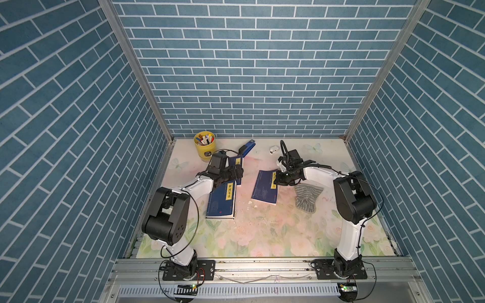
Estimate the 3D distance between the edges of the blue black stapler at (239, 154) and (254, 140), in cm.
13.4
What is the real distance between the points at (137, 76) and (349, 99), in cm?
112.4
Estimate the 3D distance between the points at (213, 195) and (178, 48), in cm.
70.6
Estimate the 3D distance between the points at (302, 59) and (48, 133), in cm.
96.2
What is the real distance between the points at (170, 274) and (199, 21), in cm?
102.8
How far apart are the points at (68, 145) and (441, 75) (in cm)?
125.6
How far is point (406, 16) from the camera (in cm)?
76.0
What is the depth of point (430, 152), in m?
0.69
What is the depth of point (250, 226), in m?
0.87
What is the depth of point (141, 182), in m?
0.96
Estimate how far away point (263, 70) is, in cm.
92.1
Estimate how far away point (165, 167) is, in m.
1.11
